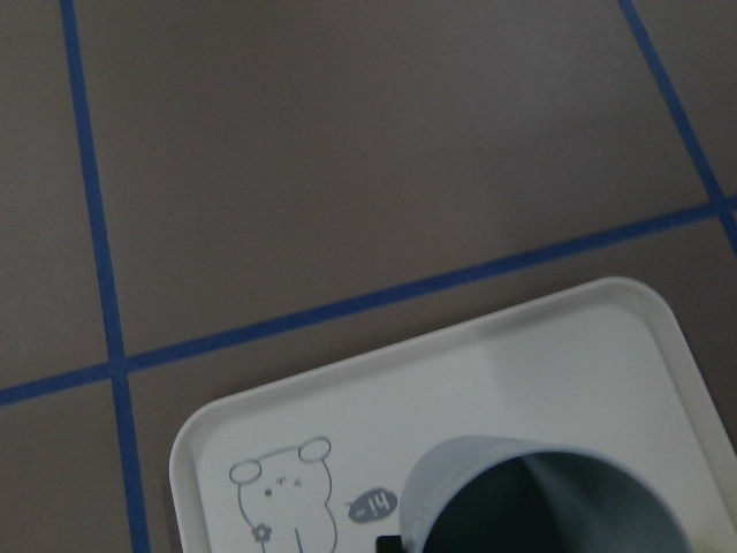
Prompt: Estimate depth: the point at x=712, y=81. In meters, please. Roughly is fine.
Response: 0.44

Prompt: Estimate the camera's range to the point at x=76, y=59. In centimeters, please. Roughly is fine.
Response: 43

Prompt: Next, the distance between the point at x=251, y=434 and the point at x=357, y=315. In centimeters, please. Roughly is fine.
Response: 10

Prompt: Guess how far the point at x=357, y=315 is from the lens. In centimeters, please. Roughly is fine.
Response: 37

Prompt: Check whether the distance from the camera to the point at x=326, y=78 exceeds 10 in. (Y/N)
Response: Y.

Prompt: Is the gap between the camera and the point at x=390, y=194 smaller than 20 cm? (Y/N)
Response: N.

